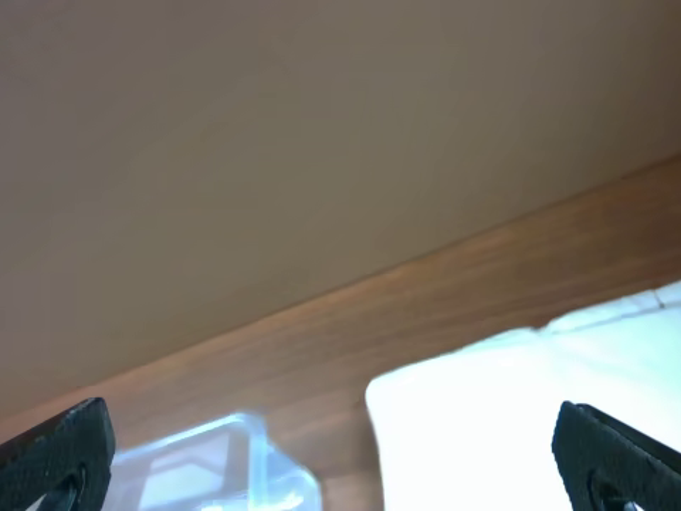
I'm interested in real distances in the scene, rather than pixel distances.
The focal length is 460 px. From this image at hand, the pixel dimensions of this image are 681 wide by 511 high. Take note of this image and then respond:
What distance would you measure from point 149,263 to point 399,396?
31.8 cm

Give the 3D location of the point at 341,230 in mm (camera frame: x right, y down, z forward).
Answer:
(1, -29, 532)

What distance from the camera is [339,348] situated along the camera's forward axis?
559 millimetres

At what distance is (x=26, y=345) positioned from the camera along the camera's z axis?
2.058 feet

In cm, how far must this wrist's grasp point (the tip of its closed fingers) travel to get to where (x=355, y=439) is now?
41.8

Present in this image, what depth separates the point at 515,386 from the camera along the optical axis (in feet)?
1.307

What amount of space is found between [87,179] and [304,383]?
1.052 ft

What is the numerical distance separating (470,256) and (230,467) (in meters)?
0.355

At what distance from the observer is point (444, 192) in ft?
1.666

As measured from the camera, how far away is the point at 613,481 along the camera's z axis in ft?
0.255

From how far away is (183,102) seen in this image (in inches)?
15.48

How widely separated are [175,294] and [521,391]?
0.413 meters

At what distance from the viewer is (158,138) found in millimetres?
414

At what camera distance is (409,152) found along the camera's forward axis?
0.462 meters

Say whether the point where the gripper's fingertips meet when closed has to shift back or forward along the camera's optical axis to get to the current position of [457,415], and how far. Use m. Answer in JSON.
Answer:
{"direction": "forward", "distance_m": 0.306}

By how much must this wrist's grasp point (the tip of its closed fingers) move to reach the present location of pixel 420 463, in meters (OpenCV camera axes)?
(0.068, 0.142, 0.294)

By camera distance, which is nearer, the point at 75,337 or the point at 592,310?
the point at 592,310

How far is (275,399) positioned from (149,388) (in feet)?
0.736

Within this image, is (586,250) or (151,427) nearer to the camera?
(586,250)

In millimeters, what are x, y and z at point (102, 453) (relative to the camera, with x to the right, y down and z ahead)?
(-47, 39, 90)

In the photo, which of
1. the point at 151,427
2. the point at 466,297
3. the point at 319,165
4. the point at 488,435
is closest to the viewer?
the point at 488,435

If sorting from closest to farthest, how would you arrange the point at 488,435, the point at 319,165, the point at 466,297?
1. the point at 488,435
2. the point at 319,165
3. the point at 466,297

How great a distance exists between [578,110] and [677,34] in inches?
3.81

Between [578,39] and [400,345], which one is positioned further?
[400,345]

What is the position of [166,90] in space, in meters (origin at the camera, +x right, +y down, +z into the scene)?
(-0.145, -0.138, 0.384)

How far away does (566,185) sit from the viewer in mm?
524

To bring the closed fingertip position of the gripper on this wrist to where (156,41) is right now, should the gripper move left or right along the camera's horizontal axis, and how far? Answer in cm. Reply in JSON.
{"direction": "left", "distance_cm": 14.3}
